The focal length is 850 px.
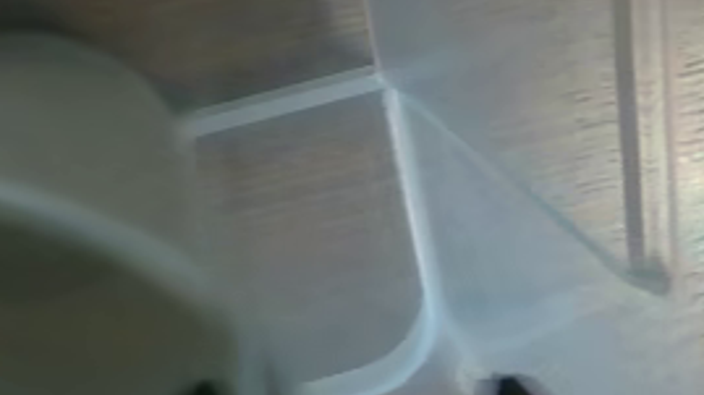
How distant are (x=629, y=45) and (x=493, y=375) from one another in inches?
3.43

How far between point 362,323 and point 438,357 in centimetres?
2.2

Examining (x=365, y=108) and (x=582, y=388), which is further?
(x=582, y=388)

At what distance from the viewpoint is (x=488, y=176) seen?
0.619 ft

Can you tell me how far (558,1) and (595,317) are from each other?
8.2 cm

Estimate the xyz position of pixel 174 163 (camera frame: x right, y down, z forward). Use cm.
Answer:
(-3.6, -0.7, 17.2)

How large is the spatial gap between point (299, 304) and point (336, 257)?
1.4 cm

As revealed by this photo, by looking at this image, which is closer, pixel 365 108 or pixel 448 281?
pixel 365 108

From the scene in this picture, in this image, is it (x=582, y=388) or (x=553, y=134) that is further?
(x=582, y=388)

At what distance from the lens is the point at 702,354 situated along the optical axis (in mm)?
224

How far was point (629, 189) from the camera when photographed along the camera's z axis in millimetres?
197

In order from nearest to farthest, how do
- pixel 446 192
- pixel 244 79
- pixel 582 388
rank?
pixel 244 79
pixel 446 192
pixel 582 388

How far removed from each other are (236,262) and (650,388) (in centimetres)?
11.6

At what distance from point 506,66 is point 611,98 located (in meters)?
0.026

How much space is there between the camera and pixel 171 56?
0.163 metres

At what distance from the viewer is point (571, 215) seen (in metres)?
0.197

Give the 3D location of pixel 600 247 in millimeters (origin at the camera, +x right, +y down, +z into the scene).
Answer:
(59, 12, 203)

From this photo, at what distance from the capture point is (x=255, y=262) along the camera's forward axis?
7.37 inches

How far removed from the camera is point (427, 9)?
0.169m

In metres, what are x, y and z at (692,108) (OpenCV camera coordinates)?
(0.077, -0.020, 0.191)

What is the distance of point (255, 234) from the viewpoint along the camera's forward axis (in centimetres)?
18.4

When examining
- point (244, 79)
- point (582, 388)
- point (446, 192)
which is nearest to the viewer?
point (244, 79)

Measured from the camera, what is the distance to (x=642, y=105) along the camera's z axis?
0.617ft
